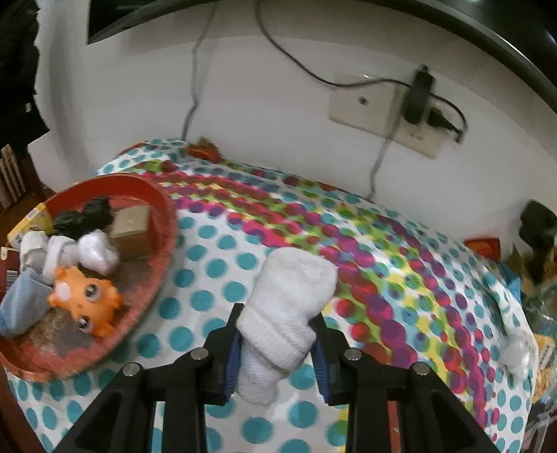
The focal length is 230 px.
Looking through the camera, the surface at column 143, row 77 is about 37.5cm away.
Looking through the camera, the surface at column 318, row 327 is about 9.0cm away.
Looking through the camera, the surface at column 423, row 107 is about 20.9cm away.
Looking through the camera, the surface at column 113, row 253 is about 20.4cm away.
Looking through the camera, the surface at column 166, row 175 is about 36.5cm away.
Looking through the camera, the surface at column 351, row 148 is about 33.1cm away.
